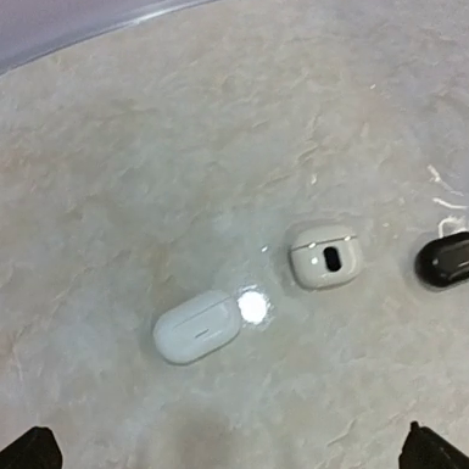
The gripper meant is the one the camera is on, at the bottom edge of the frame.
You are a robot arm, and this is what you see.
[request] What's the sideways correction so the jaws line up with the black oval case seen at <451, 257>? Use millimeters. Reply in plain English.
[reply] The lateral move that lines the hand up with the black oval case seen at <451, 257> is 175 mm right.
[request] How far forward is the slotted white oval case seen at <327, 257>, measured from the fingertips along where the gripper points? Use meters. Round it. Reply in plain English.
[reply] For the fingertips to be even with the slotted white oval case seen at <327, 257>, the arm must advance 0.20 m.
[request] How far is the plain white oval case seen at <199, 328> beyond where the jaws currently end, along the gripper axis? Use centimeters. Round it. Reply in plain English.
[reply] Depth-wise, along the approach, the plain white oval case seen at <199, 328> lies in front of the fingers by 17 cm.
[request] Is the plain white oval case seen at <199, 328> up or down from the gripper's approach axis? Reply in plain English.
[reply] For pointing at the plain white oval case seen at <199, 328>, the required vertical shift in gripper coordinates is down.
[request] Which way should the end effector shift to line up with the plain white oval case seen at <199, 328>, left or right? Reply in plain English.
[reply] Compared with the jaws, the plain white oval case seen at <199, 328> is off to the left.
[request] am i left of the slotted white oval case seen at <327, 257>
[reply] yes
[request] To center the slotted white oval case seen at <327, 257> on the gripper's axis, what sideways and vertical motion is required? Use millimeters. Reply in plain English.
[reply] The alignment correction needed for the slotted white oval case seen at <327, 257> in the tool frame is 71 mm right and 47 mm down.
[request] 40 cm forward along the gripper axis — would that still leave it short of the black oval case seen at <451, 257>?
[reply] no
